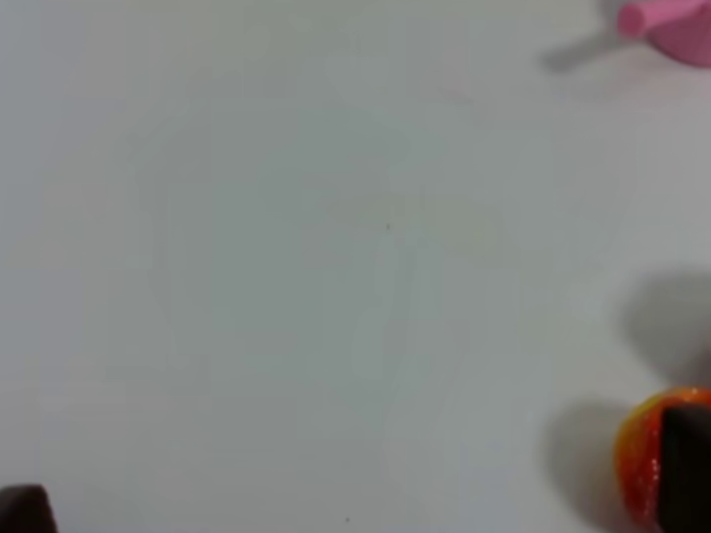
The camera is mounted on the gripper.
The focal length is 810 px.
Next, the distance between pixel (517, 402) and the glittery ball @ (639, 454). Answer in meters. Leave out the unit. 0.082
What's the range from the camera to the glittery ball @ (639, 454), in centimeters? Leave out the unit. 35.2
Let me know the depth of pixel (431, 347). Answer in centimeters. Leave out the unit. 44.3
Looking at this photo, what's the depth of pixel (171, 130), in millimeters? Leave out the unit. 543
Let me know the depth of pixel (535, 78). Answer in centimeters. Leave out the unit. 59.8
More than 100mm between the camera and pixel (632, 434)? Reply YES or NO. YES.
